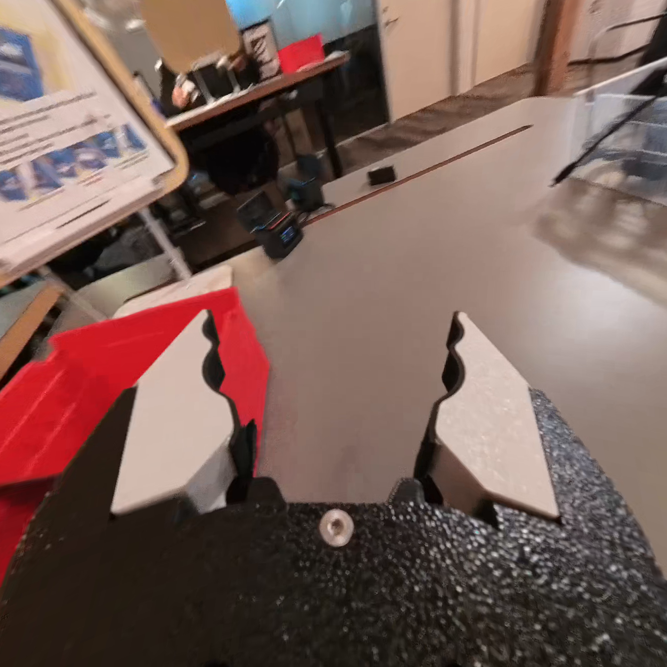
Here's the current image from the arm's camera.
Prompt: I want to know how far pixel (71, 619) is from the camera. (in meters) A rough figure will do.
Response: 0.04 meters

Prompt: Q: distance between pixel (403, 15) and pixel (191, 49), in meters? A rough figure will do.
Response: 3.27 meters

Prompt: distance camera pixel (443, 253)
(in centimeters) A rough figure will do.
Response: 38 centimeters

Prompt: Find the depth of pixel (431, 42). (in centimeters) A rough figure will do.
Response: 334 centimeters

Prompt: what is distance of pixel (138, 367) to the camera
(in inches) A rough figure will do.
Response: 12 inches

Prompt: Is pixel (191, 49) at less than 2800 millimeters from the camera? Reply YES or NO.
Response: YES

